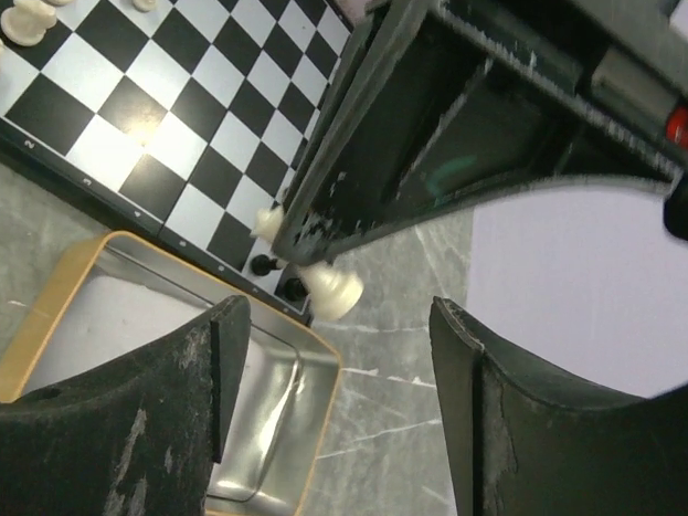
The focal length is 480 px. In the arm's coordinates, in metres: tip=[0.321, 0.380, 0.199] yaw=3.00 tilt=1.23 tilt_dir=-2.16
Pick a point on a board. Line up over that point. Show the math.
Board: pixel (150, 113)
Where the gripper would land: (324, 309)
Error right in the picture ≈ 0.018 m (measured in the arm's xy plane; from this camera angle, the point appears left of the landing spot)
Error up in the picture ≈ 0.120 m
Picture right, in the arm's axes = (cos(yaw), sin(yaw)) = (cos(3.00), sin(3.00)) = (-0.990, 0.141)
Picture up, in the arm's axes = (-sin(yaw), cos(yaw)) = (-0.141, -0.990)
Move = error right · picture right + error up · picture up = 0.018 · (-0.990, 0.141) + 0.120 · (-0.141, -0.990) = (-0.035, -0.116) m
Goal = tip + move = (0.321, 0.380) + (-0.035, -0.116) = (0.286, 0.264) m
Length of the move = √((-0.035)² + (-0.116)²) = 0.121 m
Already lined up (within 0.02 m)? 0.121 ≥ 0.02, so no
